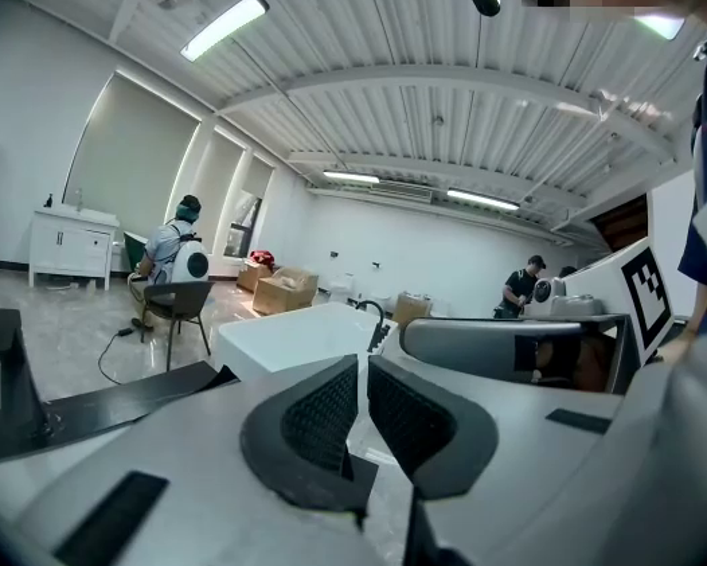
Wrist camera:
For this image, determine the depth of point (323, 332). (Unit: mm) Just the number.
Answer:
1396
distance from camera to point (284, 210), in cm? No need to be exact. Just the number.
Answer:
456
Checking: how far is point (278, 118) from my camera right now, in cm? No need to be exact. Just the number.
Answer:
254
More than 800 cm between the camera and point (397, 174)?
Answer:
no
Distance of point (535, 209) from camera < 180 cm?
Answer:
no
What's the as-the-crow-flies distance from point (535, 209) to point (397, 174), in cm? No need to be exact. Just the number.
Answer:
281
